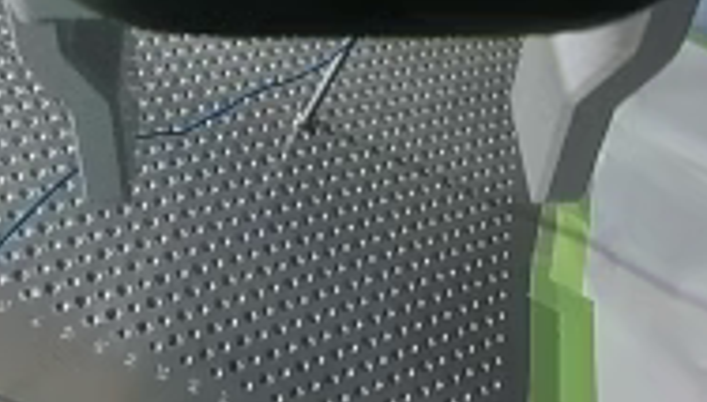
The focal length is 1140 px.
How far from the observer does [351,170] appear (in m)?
0.846

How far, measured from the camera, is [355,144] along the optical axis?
2.846ft

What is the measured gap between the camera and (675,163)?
3.420ft

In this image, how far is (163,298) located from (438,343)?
7.50 inches

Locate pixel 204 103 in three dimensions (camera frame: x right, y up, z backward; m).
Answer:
(-0.108, 0.071, -0.826)

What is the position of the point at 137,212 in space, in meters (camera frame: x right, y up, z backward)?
(-0.140, -0.008, -0.732)

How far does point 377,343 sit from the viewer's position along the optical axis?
29.54 inches

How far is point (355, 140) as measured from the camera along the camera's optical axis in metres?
0.870

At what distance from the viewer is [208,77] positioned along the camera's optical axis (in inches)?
33.28

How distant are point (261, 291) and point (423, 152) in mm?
217

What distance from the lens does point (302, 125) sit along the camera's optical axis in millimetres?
854

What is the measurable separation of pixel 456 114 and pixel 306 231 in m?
0.216

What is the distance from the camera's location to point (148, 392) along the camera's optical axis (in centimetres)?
65.1

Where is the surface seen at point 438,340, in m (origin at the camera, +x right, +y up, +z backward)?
(0.055, -0.092, -0.774)

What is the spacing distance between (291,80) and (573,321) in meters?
0.274

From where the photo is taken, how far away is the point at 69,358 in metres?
0.642

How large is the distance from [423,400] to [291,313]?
0.098 m
